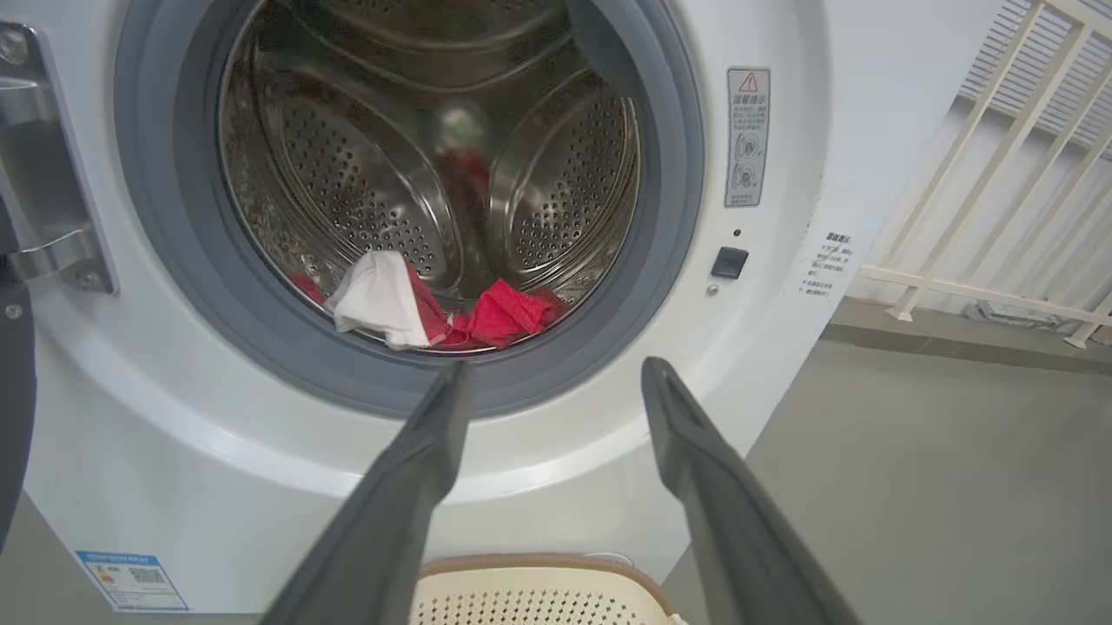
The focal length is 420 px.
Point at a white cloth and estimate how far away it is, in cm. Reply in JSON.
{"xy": [372, 302], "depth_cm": 36.5}
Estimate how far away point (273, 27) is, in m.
0.485
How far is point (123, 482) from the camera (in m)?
0.309
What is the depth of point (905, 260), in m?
1.393
